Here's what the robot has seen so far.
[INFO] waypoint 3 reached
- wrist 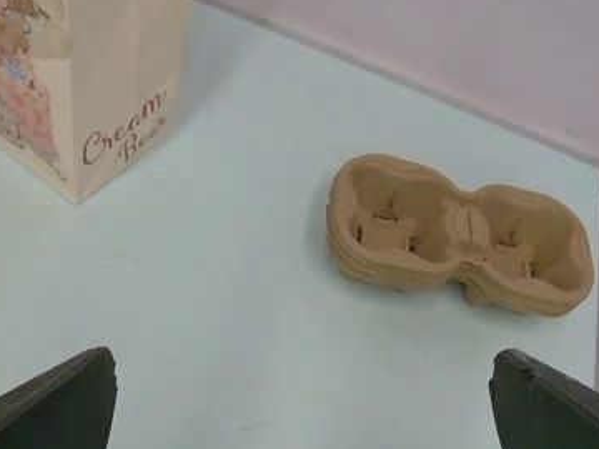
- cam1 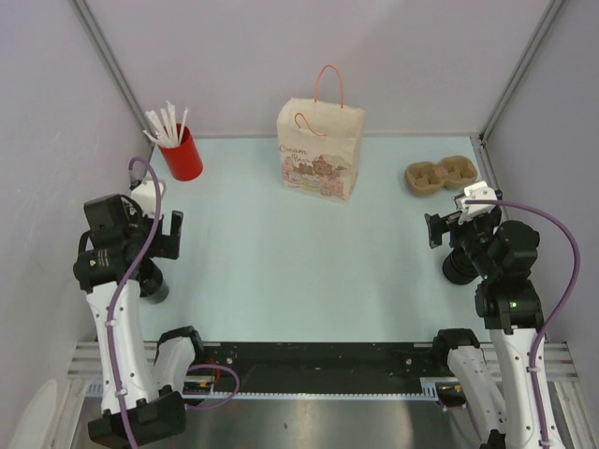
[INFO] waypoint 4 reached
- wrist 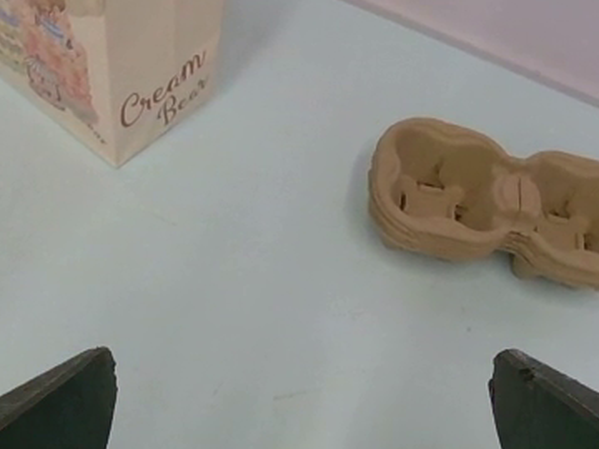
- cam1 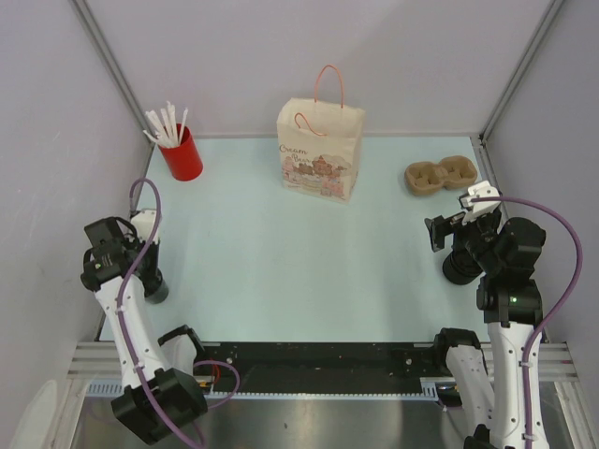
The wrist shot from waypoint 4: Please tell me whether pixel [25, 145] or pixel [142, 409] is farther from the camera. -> Pixel [25, 145]
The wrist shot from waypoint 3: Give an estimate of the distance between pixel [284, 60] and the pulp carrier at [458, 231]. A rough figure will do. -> 27 centimetres
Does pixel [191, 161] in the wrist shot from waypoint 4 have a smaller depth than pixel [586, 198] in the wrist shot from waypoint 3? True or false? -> True
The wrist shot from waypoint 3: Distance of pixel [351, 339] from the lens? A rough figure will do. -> 49 centimetres
